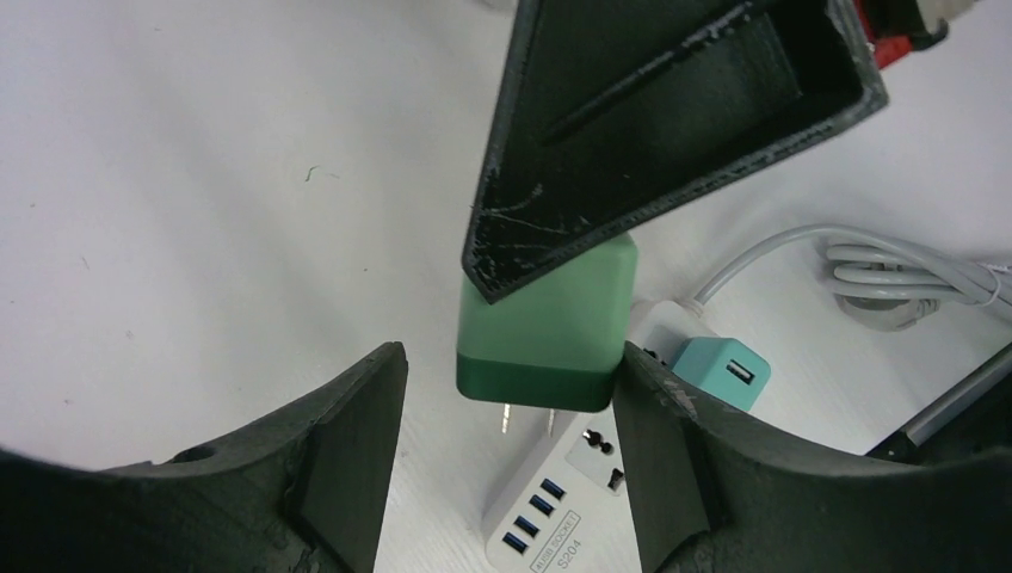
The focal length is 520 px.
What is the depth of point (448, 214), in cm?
28.5
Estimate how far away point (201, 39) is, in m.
0.278
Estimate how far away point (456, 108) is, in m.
0.290
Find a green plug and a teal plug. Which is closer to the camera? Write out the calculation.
Green plug: at (542, 339), depth ≈ 12.4 cm
Teal plug: at (719, 364), depth ≈ 21.3 cm
Depths: 12.4 < 21.3
Closer to the camera: green plug
